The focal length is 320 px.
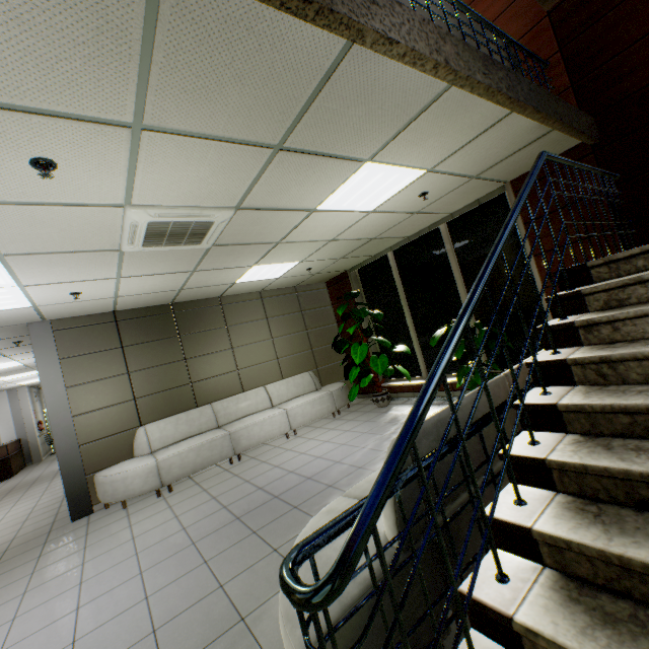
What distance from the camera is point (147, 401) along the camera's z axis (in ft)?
19.9

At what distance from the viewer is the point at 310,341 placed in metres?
8.34

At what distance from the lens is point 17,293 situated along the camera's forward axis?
4.04m

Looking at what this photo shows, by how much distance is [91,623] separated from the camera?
2633 mm

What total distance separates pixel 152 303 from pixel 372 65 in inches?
225

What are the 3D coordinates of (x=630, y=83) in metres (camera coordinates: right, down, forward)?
(3.53, -2.78, 3.75)

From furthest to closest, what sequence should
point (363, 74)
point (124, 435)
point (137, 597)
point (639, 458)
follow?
point (124, 435) → point (137, 597) → point (363, 74) → point (639, 458)

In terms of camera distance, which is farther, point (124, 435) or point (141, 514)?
point (124, 435)

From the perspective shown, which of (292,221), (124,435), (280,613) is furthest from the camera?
(124,435)

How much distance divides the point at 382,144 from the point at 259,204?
1.37 meters

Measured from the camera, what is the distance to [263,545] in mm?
3072

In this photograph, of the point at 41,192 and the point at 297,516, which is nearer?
the point at 41,192

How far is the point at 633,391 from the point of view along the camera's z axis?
1608 millimetres

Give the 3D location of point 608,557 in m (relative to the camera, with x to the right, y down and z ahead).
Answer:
(1.02, 0.83, 1.16)

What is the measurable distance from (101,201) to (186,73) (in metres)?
1.45

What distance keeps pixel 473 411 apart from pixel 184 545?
3.55m

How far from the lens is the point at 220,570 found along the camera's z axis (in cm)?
286

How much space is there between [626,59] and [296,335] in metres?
6.91

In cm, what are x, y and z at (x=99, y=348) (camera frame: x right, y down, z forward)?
(-403, 43, 583)

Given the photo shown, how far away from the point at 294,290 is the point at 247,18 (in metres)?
6.84

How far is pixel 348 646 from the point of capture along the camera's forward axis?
1312 millimetres

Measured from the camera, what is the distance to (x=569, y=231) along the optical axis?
4.45 metres

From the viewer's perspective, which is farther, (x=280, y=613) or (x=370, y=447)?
(x=370, y=447)
